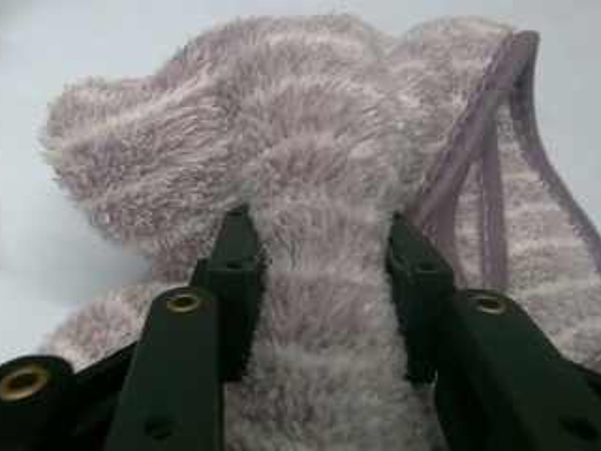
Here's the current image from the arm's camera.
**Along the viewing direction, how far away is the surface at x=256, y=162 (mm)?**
85 mm

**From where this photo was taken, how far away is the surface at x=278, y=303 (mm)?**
75 mm

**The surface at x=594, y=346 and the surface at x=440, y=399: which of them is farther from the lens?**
the surface at x=594, y=346

